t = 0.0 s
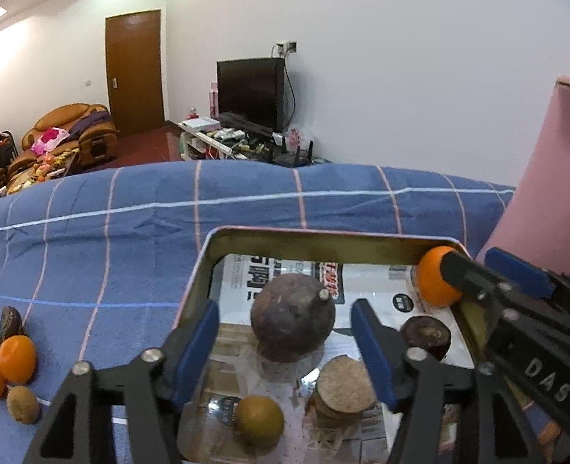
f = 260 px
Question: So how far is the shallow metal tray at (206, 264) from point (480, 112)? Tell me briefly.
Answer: It comes to 101.3 centimeters.

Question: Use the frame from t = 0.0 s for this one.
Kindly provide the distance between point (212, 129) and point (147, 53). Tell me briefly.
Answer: 277.1 centimeters or so.

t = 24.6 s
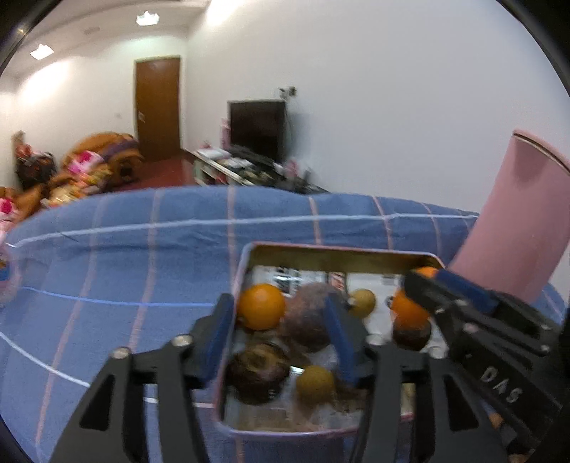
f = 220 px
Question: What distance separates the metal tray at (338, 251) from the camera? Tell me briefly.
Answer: 19.5 centimeters or so.

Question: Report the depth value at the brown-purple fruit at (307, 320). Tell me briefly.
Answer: I'd say 13.8 centimeters.

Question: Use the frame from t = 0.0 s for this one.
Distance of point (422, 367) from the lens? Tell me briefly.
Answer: Depth: 6.4 centimeters.

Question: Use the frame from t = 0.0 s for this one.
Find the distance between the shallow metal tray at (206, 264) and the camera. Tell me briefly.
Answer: I'd estimate 16.5 centimeters.

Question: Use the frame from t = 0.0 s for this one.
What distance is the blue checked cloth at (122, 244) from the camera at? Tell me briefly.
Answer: The camera is 19.7 centimeters from the blue checked cloth at (122, 244).

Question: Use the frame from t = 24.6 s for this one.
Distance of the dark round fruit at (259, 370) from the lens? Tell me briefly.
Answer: Looks like 12.3 centimeters.

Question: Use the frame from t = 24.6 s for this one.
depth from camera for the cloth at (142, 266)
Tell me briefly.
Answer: 20.1 centimeters or so.

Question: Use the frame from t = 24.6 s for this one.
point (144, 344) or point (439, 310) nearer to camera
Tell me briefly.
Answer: That's point (439, 310).

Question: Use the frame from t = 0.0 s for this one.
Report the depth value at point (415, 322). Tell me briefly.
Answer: Close to 14.8 centimeters.

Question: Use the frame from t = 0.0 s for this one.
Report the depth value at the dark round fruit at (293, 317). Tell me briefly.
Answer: Close to 12.7 centimeters.

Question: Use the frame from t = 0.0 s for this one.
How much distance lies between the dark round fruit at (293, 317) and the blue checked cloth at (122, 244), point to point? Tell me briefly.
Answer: Straight line: 16.7 centimeters.

